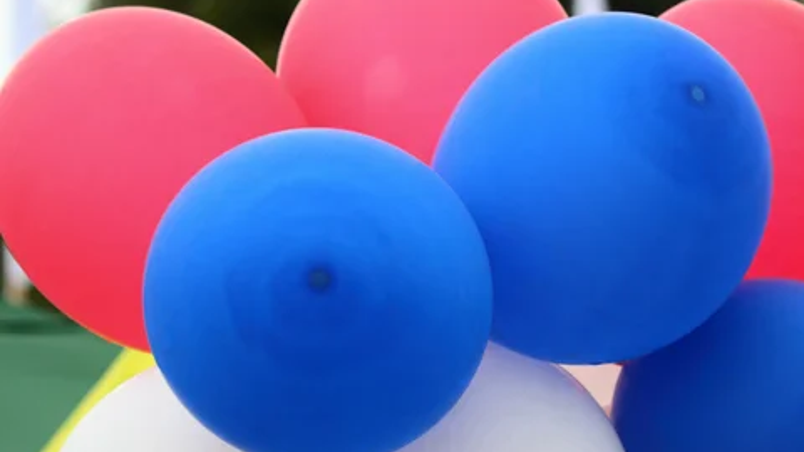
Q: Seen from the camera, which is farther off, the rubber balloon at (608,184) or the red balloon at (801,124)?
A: The red balloon
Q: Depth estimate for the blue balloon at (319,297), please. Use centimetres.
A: 116.4 cm
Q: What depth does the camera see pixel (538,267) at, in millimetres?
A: 1271 mm
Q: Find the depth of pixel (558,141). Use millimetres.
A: 1257 mm
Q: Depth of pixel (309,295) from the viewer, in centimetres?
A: 116.3 cm
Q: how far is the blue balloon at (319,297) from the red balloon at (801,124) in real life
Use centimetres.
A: 47.0 cm
